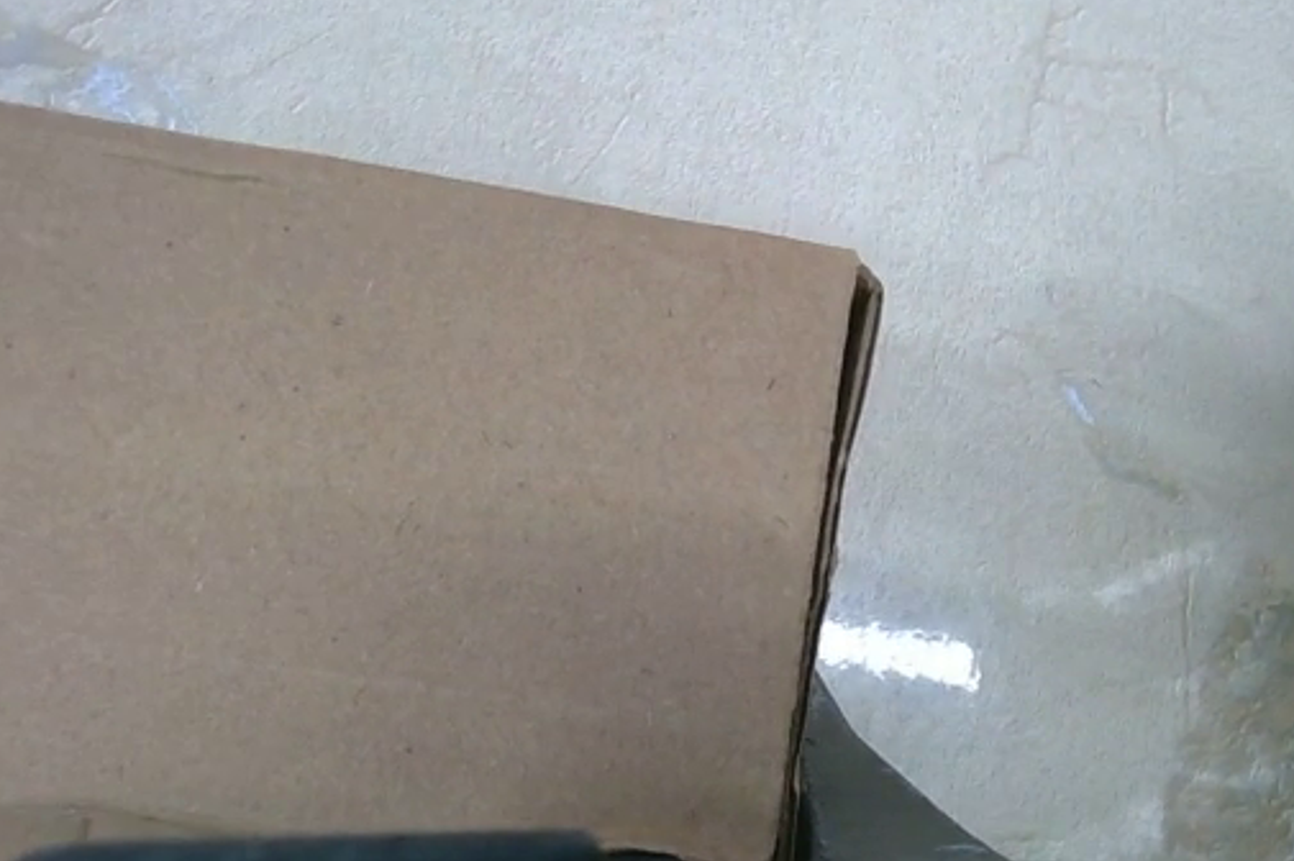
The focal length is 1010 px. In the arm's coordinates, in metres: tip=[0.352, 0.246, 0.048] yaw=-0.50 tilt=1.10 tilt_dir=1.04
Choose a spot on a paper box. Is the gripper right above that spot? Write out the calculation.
Paper box: pixel (365, 500)
Where the gripper would land: (748, 669)
Offset right in the image ≈ -0.034 m
Offset up in the image ≈ 0.005 m
Image right, in the arm's axes = (cos(yaw), sin(yaw)) = (cos(-0.50), sin(-0.50)) = (0.878, -0.479)
Image up, in the arm's axes = (-sin(yaw), cos(yaw)) = (0.479, 0.878)
Move = offset right × image right + offset up × image up = -0.034 × (0.878, -0.479) + 0.005 × (0.479, 0.878) = (-0.027, 0.021) m
New position = tip + move = (0.352, 0.246) + (-0.027, 0.021) = (0.325, 0.267) m
Distance to move = √((-0.027)² + 0.021²) = 0.034 m
Lined up (within 0.02 m)? 0.034 ≥ 0.02, so no
